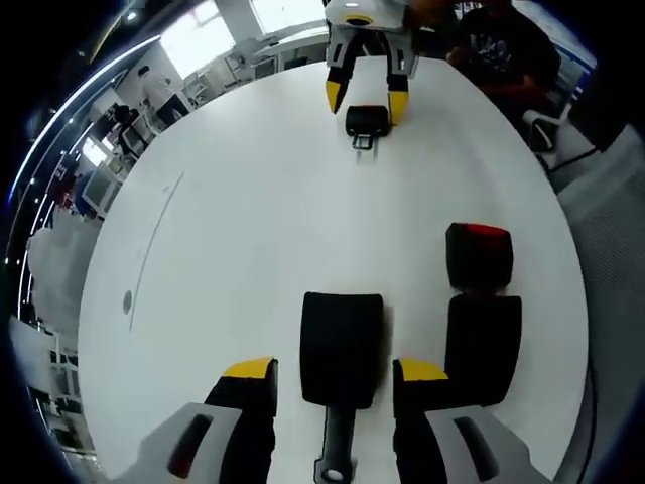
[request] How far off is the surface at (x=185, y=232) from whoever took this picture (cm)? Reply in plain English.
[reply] The distance between the lens and the surface at (x=185, y=232) is 23.2 cm.
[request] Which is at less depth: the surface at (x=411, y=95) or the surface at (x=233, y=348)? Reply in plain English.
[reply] Comparing the surface at (x=411, y=95) and the surface at (x=233, y=348), the smaller distance from the camera belongs to the surface at (x=233, y=348).
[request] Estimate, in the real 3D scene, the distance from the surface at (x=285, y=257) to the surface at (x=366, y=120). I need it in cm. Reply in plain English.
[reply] The 3D distance between the surface at (x=285, y=257) and the surface at (x=366, y=120) comes to 17.9 cm.
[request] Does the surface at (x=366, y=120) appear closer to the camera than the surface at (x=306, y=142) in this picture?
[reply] yes
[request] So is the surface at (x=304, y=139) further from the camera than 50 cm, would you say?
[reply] no
